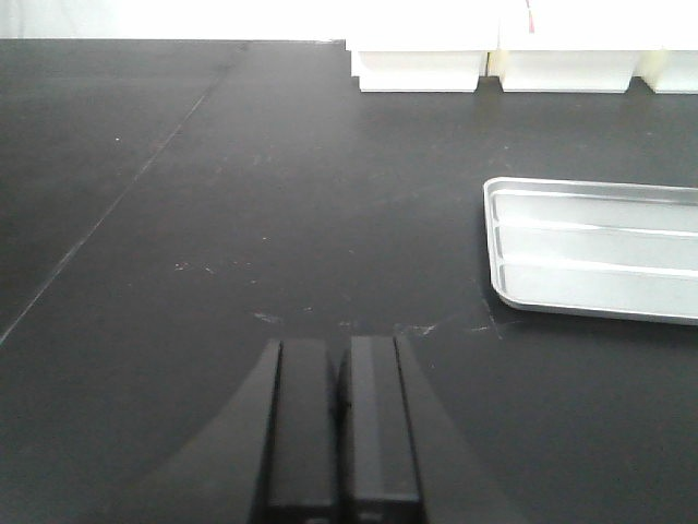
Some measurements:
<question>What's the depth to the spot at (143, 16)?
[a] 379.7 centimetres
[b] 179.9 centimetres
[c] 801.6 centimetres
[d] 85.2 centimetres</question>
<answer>[d] 85.2 centimetres</answer>
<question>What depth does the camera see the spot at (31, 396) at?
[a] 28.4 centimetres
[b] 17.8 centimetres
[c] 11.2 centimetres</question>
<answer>[a] 28.4 centimetres</answer>
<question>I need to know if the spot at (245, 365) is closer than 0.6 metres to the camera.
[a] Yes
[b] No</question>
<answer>[a] Yes</answer>
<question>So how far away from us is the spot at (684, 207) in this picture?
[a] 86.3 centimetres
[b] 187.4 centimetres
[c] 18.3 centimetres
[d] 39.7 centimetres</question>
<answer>[d] 39.7 centimetres</answer>
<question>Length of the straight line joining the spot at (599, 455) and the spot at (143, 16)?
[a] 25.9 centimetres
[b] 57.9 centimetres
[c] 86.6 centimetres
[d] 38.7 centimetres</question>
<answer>[c] 86.6 centimetres</answer>
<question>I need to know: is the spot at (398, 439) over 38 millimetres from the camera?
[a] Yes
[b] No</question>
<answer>[a] Yes</answer>
